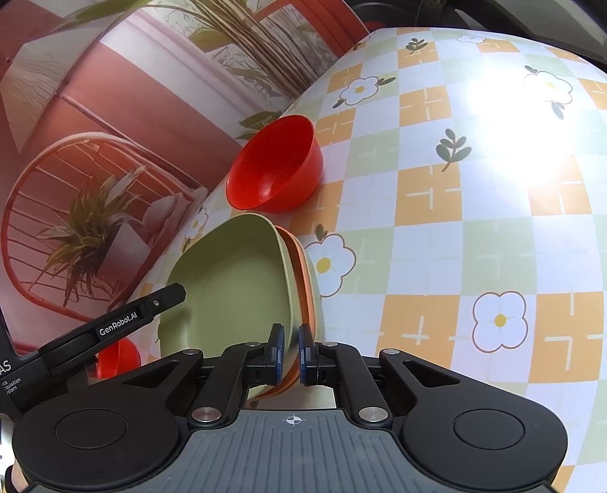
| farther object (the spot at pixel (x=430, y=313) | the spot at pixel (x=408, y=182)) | spot at pixel (x=408, y=182) |
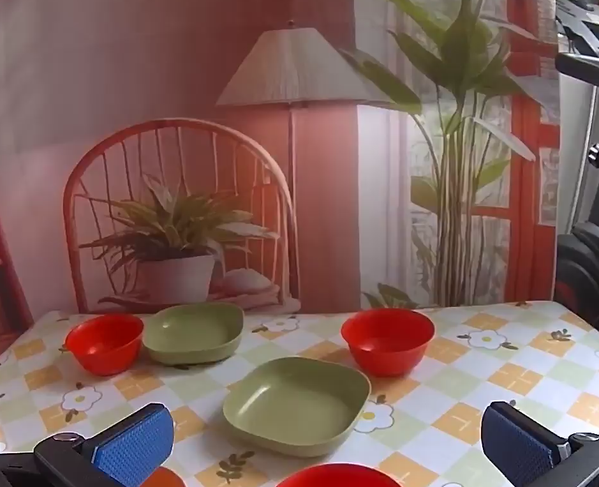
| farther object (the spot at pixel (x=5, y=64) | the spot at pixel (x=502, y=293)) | spot at pixel (x=502, y=293) |
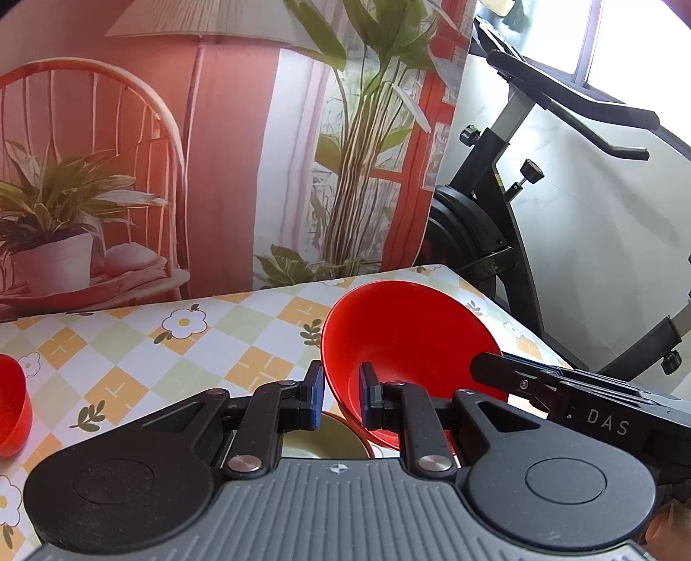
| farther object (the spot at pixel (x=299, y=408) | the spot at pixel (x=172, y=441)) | spot at pixel (x=299, y=408) |
